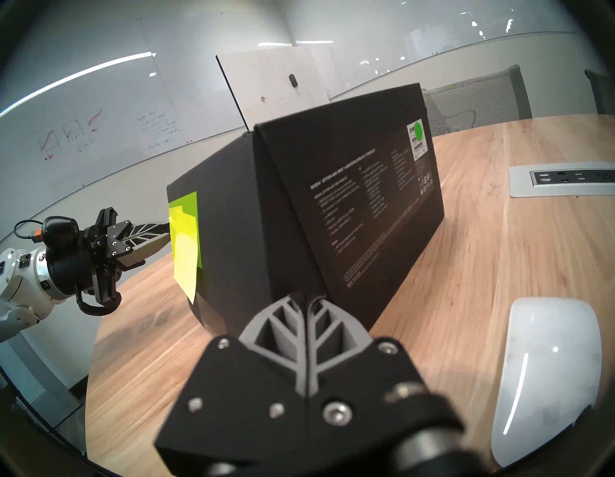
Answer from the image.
How much distance separates the camera from the spot at pixel (309, 329), in m?
0.089 meters
Can you tell how far the spot at pixel (402, 19) is from the camera, in m?
1.855 meters
What is the distance between the camera and the spot at pixel (329, 40), in m?
2.419 meters
I'm trying to figure out if the spot at pixel (455, 48) or the spot at pixel (212, 344) is closer to the camera. Which?
the spot at pixel (212, 344)
Is it more than 0.083 meters from the camera to the spot at pixel (224, 218)? (yes/no)
yes
I'd like the distance from the camera to the spot at pixel (80, 303). (Unit: m)
0.230 meters
How long would a straight line from the spot at pixel (80, 303) to the spot at pixel (212, 344) be, in m?
0.288 meters
